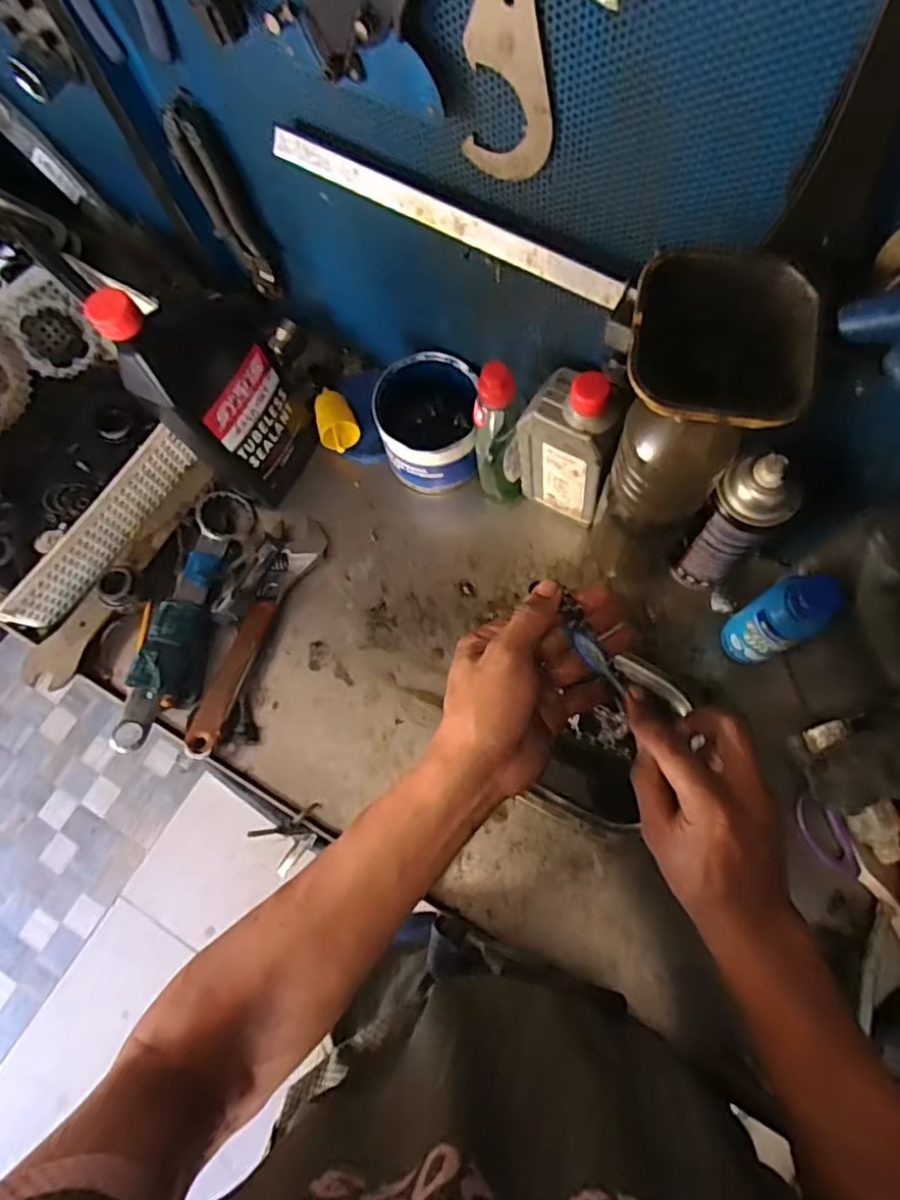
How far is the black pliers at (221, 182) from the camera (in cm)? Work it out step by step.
Edge pixels: (176, 93), (279, 298)
Actual size across the view ≈ 20.8 cm
Apparent size = sqrt((279 - 176)^2 + (298 - 93)^2) = 229 px
Focal length ≈ 630 px
Distance from the camera = focal length * actual size / apparent size = 630 * 20.8 / 229 = 57.2 cm
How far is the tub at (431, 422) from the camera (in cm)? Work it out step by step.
Edge pixels: (424, 351), (424, 493)
Actual size across the view ≈ 14.2 cm
Apparent size = 493 - 351 = 142 px
Distance from the camera = focal length * actual size / apparent size = 630 * 14.2 / 142 = 63.0 cm
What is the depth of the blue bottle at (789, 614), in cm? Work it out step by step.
Edge pixels: (729, 659), (837, 579)
Actual size across the view ≈ 11.2 cm
Apparent size = sqrt((837 - 729)^2 + (659 - 579)^2) = 134 px
Distance from the camera = focal length * actual size / apparent size = 630 * 11.2 / 134 = 52.7 cm
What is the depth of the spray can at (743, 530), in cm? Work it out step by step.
Edge pixels: (672, 576), (789, 462)
Actual size across the view ≈ 13.6 cm
Apparent size = sqrt((789 - 672)^2 + (576 - 462)^2) = 163 px
Distance from the camera = focal length * actual size / apparent size = 630 * 13.6 / 163 = 52.6 cm
